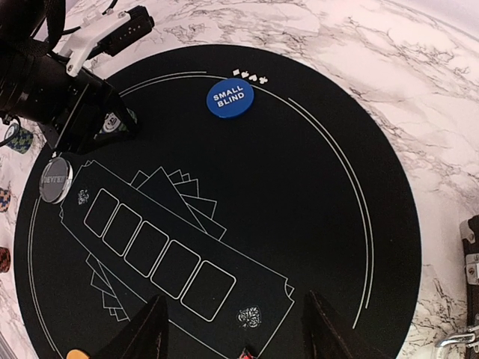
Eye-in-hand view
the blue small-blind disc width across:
1.9 inches
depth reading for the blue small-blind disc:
9.9 inches
